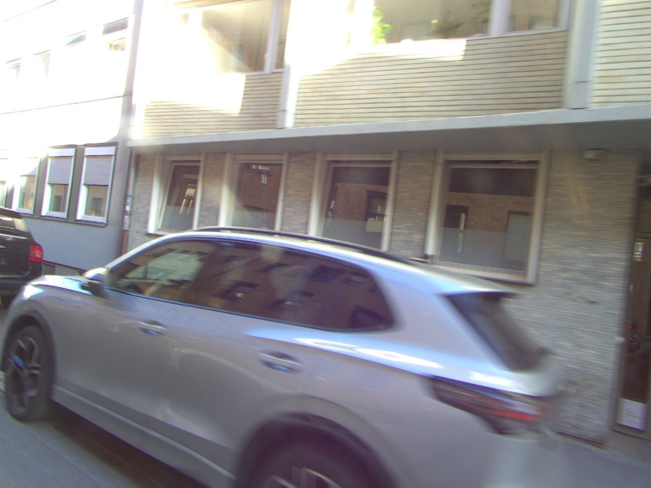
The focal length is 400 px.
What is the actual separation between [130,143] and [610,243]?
7.64 meters

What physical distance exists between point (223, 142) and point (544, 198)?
4565 millimetres

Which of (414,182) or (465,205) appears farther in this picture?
(465,205)

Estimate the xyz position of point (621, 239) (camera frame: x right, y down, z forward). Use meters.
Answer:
(3.15, -0.04, 4.34)

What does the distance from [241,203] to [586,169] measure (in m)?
5.19

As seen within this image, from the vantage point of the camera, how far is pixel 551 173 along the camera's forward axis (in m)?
4.68

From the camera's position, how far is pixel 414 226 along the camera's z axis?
5374 millimetres

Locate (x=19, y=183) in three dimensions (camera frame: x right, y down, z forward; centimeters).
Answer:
(-819, -155, 1064)

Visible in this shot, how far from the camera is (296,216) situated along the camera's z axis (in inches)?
245

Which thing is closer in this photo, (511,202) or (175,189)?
(511,202)

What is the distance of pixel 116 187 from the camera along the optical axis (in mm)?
8341

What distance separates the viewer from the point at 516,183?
5306 millimetres

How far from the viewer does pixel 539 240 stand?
470 centimetres

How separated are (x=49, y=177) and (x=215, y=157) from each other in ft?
18.3

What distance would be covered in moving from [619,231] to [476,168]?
1750 millimetres

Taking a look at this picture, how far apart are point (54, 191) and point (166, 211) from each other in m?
4.00

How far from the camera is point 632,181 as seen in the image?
4354 millimetres

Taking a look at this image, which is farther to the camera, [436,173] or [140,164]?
[140,164]

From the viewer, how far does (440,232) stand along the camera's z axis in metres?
5.41

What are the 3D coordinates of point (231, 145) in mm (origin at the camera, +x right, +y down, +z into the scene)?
(-1496, -1509, 6407)

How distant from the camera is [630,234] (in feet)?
14.1

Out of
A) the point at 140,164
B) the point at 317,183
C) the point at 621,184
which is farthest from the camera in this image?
the point at 140,164

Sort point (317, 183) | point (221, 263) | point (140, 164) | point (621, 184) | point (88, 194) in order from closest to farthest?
1. point (221, 263)
2. point (621, 184)
3. point (317, 183)
4. point (140, 164)
5. point (88, 194)
